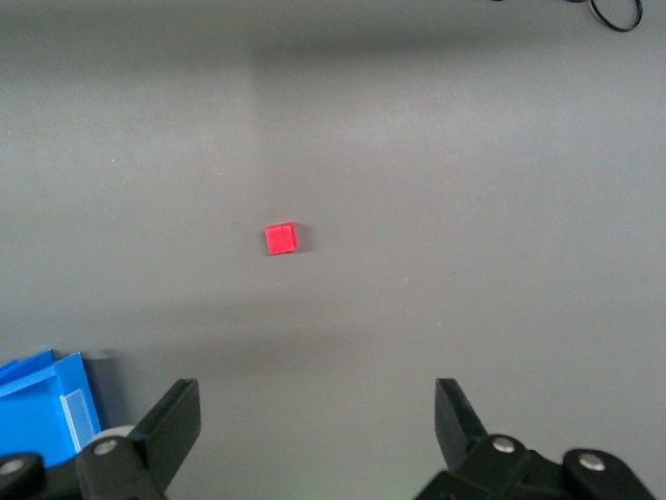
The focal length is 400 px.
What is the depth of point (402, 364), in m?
0.62
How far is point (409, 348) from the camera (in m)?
0.61
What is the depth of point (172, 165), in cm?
56.8
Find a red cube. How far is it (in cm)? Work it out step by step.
Pixel: (281, 234)
Edge pixels: (266, 240), (296, 236)
Apparent size = sqrt((296 - 266)^2 + (240 - 236)^2) = 30 px
True size: about 4.1 cm
Depth = focal length * true size / apparent size = 400 * 4.1 / 30 = 54.7 cm
